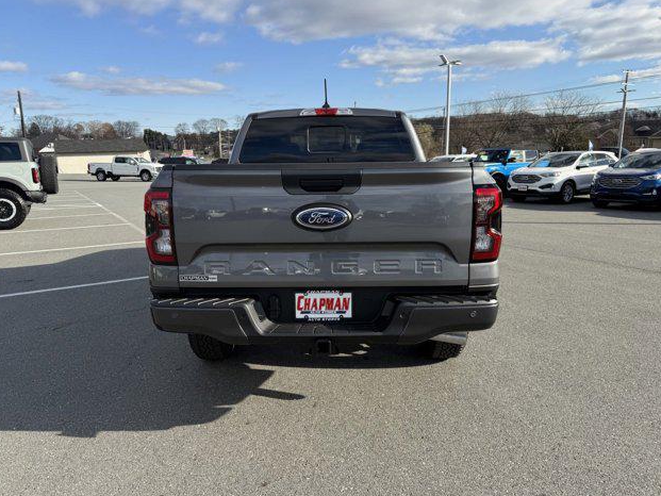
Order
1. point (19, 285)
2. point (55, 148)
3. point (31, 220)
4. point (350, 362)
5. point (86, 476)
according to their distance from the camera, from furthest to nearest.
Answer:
point (55, 148), point (31, 220), point (19, 285), point (350, 362), point (86, 476)

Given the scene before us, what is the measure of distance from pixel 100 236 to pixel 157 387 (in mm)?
8153

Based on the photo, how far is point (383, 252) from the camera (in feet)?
9.43

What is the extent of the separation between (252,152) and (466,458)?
2983 millimetres

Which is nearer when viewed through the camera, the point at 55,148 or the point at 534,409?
the point at 534,409

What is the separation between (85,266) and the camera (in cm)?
765

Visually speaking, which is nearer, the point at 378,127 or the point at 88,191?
the point at 378,127

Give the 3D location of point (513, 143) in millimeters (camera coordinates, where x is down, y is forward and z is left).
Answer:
(-14771, 68155, -25794)

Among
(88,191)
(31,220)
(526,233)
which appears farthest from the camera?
(88,191)

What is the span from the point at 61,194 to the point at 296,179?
26.2 metres

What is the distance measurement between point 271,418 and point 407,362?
130 centimetres

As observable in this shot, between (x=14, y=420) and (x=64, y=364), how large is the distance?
88 centimetres

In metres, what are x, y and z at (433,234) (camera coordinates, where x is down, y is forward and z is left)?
(-0.08, 2.82, -0.60)

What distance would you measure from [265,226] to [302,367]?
5.10 feet

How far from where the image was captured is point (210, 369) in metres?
3.89

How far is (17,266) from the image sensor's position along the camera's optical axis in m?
7.72

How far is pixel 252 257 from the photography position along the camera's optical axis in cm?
289

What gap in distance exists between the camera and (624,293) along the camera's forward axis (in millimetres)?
5845

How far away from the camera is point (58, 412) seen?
3.25 metres

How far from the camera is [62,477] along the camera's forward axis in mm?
2595

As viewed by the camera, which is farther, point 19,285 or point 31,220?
point 31,220

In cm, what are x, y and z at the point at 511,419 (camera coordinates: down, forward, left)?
(110, 309, -116)

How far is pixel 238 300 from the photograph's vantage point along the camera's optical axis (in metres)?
2.90
